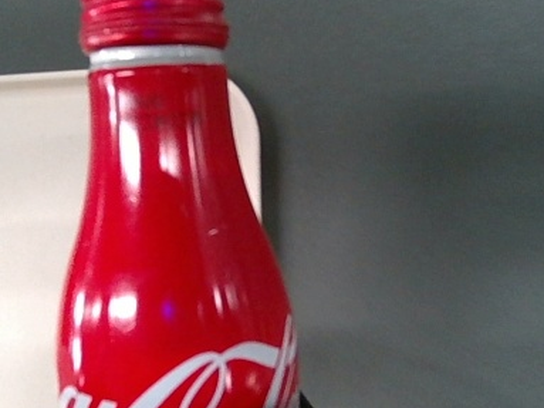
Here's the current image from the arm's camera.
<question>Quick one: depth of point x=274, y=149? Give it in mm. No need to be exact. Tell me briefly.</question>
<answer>From the lens, point x=274, y=149 is about 250 millimeters away.</answer>
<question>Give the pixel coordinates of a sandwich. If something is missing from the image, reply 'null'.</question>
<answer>null</answer>
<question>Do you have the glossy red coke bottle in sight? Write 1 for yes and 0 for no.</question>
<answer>1</answer>
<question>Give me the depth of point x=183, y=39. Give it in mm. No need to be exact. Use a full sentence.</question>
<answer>Seen from the camera, point x=183, y=39 lies at a depth of 99 millimeters.</answer>
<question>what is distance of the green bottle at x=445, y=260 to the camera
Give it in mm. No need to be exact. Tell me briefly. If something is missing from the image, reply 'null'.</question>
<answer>null</answer>
